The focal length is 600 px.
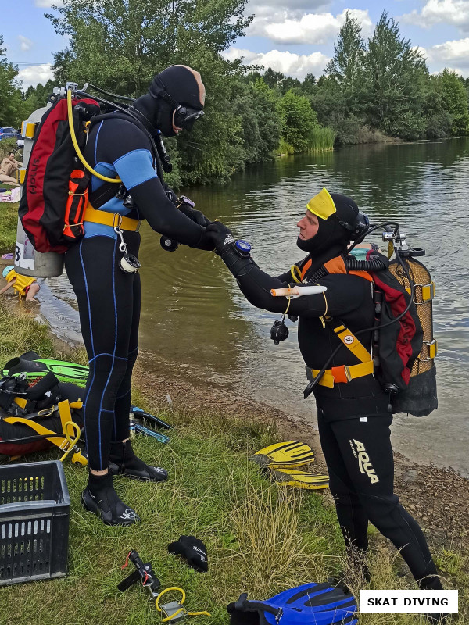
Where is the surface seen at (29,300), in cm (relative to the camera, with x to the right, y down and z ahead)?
(-334, -20, 977)

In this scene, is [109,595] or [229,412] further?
[229,412]

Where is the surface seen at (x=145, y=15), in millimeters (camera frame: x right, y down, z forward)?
(-3647, -12227, 24688)

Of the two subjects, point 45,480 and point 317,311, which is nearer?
point 317,311

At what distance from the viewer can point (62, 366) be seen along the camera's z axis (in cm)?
508

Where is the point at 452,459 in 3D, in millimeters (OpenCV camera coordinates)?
(1759, 1190, 4852)

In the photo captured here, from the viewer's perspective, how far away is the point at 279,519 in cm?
313

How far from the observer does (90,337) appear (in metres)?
3.12

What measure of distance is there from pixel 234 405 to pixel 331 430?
3007mm

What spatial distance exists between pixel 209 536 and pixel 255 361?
4099mm

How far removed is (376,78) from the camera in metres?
71.8

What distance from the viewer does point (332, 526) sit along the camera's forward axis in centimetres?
354

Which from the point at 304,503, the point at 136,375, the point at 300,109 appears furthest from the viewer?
the point at 300,109

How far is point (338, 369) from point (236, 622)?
1.16m

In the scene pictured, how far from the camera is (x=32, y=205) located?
299cm

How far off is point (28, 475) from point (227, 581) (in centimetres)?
117

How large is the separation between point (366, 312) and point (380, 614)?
4.31 feet

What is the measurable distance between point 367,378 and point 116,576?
1.50m

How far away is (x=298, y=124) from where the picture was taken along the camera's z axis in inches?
1984

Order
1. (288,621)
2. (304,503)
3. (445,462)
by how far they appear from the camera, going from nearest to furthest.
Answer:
(288,621) → (304,503) → (445,462)

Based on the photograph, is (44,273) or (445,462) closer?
(44,273)

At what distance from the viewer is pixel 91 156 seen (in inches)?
116

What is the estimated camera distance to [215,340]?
796 centimetres
